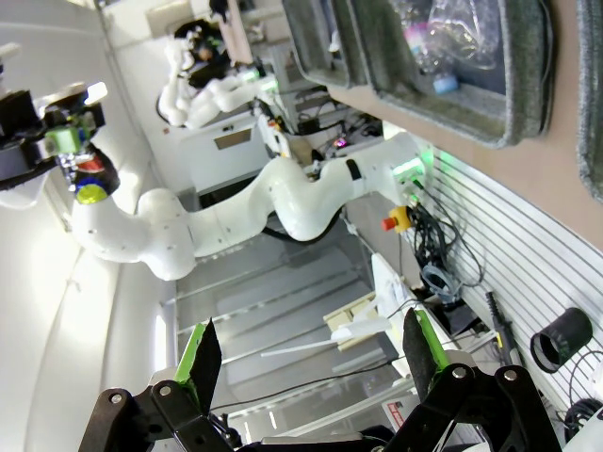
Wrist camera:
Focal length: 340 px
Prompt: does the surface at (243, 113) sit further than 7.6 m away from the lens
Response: No.

